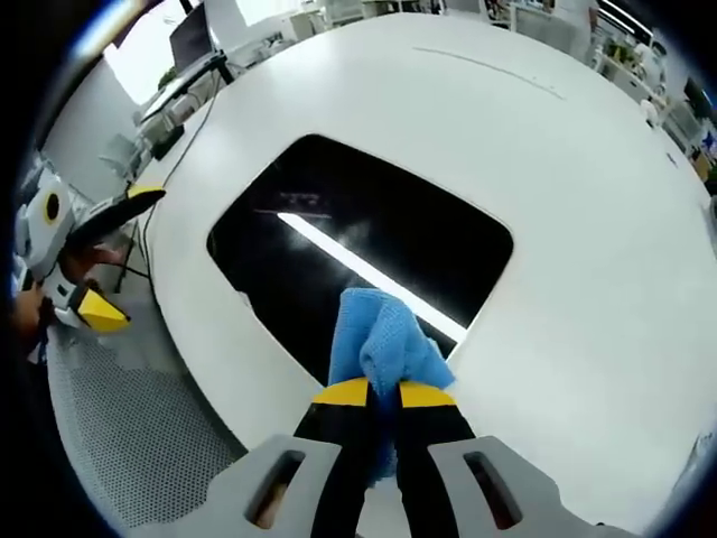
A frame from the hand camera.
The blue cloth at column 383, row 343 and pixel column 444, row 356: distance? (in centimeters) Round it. 5 centimeters.
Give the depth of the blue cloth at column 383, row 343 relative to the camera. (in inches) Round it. 4 inches.
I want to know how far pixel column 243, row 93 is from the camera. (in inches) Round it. 13 inches.
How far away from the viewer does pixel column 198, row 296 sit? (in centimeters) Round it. 18 centimeters.
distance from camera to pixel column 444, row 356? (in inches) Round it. 5 inches.
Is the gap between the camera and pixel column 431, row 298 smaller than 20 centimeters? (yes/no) Yes.
